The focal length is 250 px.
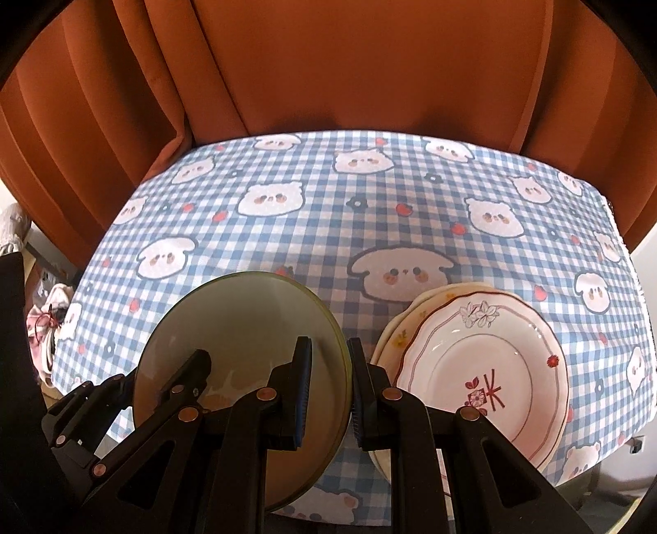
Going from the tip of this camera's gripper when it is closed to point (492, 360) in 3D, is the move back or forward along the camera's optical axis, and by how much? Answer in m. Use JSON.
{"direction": "forward", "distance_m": 0.058}

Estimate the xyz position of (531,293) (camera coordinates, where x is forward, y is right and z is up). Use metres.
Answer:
(0.240, 0.258, -0.014)

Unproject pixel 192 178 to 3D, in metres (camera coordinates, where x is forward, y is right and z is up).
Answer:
(0.419, -0.265, 0.204)

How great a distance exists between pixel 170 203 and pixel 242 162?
0.16m

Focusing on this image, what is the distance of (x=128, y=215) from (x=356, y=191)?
454 mm

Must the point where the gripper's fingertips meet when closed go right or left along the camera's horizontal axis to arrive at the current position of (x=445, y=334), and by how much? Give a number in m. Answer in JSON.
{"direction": "right", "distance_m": 0.098}

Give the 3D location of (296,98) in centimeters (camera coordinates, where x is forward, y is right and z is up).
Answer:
(39.1, -5.8, 35.3)

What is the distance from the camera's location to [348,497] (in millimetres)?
162

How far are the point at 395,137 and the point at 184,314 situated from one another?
1.538 ft

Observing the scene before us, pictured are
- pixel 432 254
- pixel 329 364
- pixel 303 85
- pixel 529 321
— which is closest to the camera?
pixel 329 364

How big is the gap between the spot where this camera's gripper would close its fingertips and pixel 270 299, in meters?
0.04

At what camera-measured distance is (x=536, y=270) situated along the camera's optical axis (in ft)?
0.85

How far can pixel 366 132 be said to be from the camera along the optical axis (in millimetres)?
433

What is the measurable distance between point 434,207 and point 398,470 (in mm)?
344

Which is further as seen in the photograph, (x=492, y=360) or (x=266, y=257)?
(x=266, y=257)

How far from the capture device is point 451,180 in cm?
35.5

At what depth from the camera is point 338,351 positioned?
0.329ft

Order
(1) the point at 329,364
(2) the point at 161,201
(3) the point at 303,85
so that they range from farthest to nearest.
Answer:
(2) the point at 161,201 > (3) the point at 303,85 > (1) the point at 329,364

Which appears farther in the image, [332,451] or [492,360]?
[492,360]

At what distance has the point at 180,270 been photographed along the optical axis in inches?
11.88

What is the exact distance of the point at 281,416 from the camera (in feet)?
0.23

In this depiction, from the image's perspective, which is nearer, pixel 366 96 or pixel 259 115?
pixel 366 96

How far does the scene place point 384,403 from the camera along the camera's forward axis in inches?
2.89

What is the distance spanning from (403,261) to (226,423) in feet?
0.84

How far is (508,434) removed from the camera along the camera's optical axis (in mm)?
149

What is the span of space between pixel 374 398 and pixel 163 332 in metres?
0.12

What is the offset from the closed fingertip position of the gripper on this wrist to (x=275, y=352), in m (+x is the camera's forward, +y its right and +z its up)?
(0.005, -0.029, -0.002)
